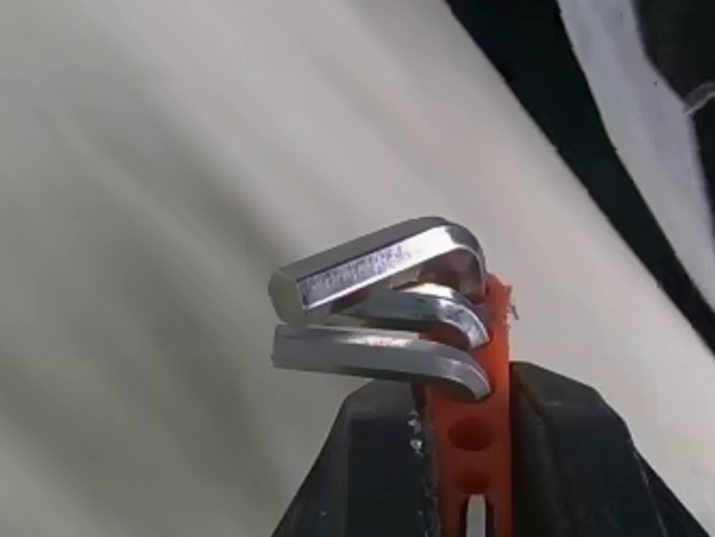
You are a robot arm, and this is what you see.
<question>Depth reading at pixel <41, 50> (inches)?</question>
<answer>8.3 inches</answer>
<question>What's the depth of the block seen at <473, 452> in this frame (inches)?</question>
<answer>3.2 inches</answer>
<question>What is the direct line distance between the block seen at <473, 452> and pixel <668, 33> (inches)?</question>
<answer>5.0 inches</answer>
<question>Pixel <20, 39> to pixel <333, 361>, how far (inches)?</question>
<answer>6.2 inches</answer>
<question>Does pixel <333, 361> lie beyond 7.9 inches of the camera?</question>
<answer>no</answer>
